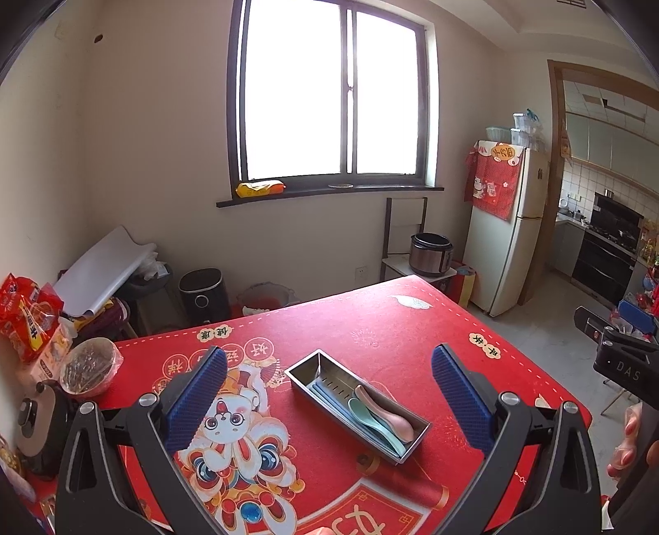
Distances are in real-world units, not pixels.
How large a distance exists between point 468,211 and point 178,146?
7.168 feet

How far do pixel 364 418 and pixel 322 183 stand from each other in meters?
1.32

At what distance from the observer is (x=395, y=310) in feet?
2.34

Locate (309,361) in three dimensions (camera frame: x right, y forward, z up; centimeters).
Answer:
(-3.7, 50.9, -18.2)

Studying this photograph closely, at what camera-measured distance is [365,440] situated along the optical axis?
34.6 cm

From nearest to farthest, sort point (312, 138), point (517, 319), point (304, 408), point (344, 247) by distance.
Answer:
point (304, 408) → point (312, 138) → point (344, 247) → point (517, 319)

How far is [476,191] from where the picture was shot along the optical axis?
166.5cm

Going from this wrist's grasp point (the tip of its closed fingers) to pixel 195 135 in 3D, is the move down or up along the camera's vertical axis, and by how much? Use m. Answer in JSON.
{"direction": "up", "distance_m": 0.706}

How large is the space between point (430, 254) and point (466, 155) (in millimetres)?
1025

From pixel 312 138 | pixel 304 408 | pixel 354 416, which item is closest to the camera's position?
pixel 354 416

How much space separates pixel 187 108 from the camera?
0.89m

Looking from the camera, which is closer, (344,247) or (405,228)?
(344,247)

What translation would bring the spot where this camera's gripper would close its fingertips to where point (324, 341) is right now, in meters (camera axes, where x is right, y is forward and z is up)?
(-0.007, 0.476, -0.131)

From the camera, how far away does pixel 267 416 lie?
415 mm

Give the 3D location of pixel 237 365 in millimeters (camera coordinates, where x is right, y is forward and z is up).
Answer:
(-206, 529, -209)

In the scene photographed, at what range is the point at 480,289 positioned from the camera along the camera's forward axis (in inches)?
71.68

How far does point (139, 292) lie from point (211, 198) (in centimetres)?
58.2

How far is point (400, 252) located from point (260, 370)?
59.26 inches

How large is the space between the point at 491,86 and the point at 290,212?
2157 millimetres

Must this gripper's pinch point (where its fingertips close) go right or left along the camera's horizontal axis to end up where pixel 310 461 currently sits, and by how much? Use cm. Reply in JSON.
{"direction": "left", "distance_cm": 2.8}

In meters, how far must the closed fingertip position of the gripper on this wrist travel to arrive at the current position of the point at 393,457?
0.32

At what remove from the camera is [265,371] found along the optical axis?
52.0 centimetres

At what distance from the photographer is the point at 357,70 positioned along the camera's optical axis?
1.20m

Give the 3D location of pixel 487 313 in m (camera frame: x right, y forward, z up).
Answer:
(1.340, 1.807, -0.331)

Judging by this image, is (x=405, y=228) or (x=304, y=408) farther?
(x=405, y=228)

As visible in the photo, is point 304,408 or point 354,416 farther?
point 304,408

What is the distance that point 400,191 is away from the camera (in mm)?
1589
